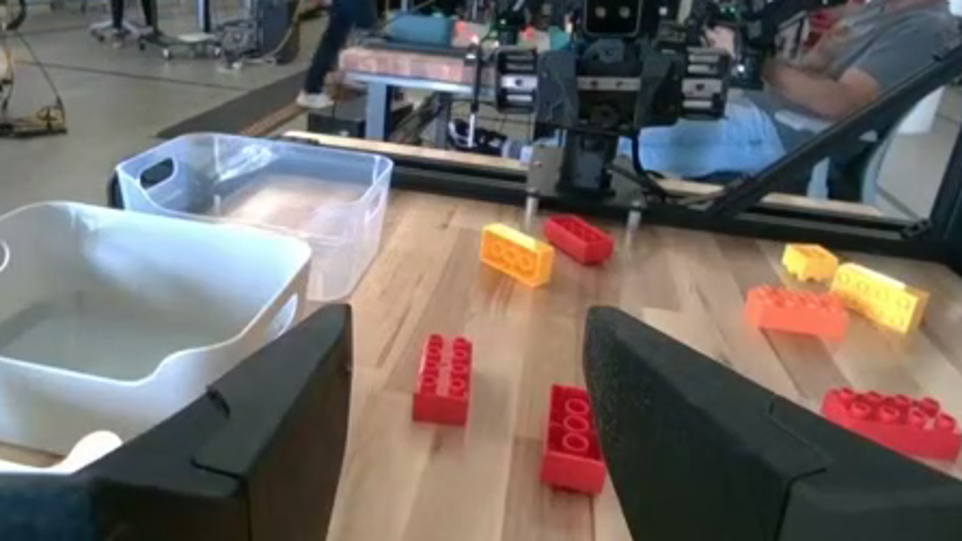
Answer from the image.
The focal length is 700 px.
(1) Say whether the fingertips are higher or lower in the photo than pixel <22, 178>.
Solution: Lower.
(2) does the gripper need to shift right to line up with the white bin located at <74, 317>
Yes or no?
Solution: No.
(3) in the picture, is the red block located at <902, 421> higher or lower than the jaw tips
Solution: Lower.
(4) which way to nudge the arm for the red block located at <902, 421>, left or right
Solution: Right.
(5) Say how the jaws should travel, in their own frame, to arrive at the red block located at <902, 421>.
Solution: 268 mm right, 189 mm down and 239 mm forward.
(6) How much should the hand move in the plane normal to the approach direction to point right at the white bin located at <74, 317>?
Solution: 239 mm left and 163 mm down.
